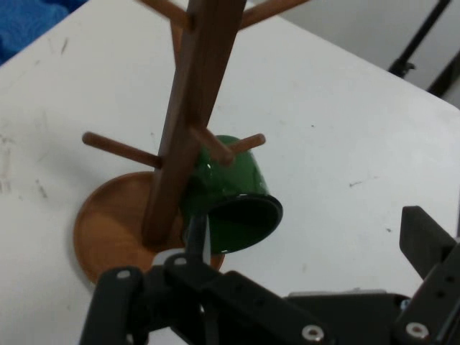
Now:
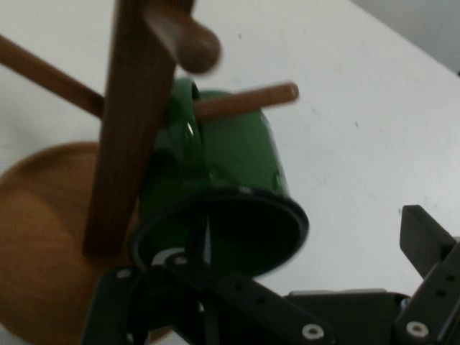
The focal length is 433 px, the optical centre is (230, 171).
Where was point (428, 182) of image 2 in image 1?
[371, 163]
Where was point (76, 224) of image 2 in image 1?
[134, 228]
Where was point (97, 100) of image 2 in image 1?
[158, 159]
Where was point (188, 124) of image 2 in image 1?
[208, 164]
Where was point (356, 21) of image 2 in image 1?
[305, 40]
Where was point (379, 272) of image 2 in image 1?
[339, 232]
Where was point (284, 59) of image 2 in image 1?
[254, 83]
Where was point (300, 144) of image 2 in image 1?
[274, 148]
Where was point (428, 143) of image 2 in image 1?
[369, 132]
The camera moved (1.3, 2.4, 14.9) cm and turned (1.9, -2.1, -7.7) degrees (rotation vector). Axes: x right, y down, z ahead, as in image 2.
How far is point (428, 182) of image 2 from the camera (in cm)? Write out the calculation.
In image 1: (371, 163)
Lens distortion: small
With the camera's turn undone = (371, 163) rotated by (-1.9, 2.1, 7.7) degrees = (388, 198)
Parallax in x = 388 − 428 = -40 px
Pixels from centre = 388 − 230 = 158 px
Depth = (focal length × move right − pixels from centre × move ahead) / parallax = (433 × 1.3 − 158 × 14.9) / (-40) = (562.9 − 2354.2) / (-40) = -1791.3 / (-40) = 44.8 cm
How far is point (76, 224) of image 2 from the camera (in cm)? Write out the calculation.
In image 1: (134, 228)
Lens distortion: small
With the camera's turn undone = (134, 228) rotated by (-1.9, 2.1, 7.7) degrees = (142, 230)
Parallax in x = 142 − 76 = 66 px
Pixels from centre = 142 − 230 = -88 px
Depth = (focal length × move right − pixels from centre × move ahead) / parallax = (433 × 1.3 − (-88) × 14.9) / 66 = (562.9 − (-1311.2)) / 66 = 1874.1 / 66 = 28.4 cm
